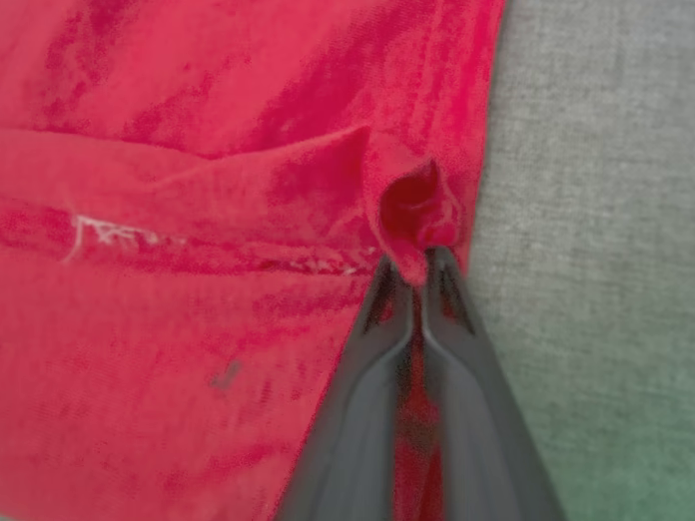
Looking at this photo, what's the depth of the point at (245, 179), in m?

0.104 m.

How far is the point at (19, 400) away from the point at (245, 179), in m?

roughly 0.070 m

Checking: how far is the point at (636, 184) from my camera right now, in m?

Somewhere near 0.089 m.

the depth at the point at (88, 304), in m?

I'd estimate 0.115 m.

Could you estimate how far the point at (304, 188) is from the camera, in m?

Depth: 0.101 m.

Need the farther of the point at (504, 250) and the point at (19, 400) from the camera.

The point at (19, 400), by depth.

From where this photo was taken, how far away is the point at (640, 83), in m?

Close to 0.093 m.

